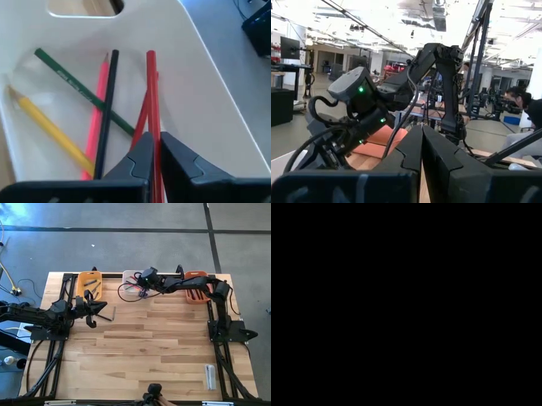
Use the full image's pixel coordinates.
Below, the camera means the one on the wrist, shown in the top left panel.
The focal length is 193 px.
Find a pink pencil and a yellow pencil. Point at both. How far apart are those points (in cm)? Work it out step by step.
Pink pencil: pixel (96, 118), depth: about 16.3 cm
Yellow pencil: pixel (50, 127), depth: about 14.7 cm
Offset in the image plane: about 3.2 cm
Depth offset = 16.3 - 14.7 = 1.6 cm
Distance = sqrt(offset in the image plane^2 + depth offset^2) = sqrt(3.2^2 + 1.6^2) = 3.6 cm
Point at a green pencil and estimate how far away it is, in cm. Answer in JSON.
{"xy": [82, 91], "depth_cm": 15.8}
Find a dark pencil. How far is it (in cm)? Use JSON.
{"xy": [106, 113], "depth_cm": 15.8}
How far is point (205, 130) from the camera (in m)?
0.154
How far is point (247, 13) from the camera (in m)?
2.439
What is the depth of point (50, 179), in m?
0.138
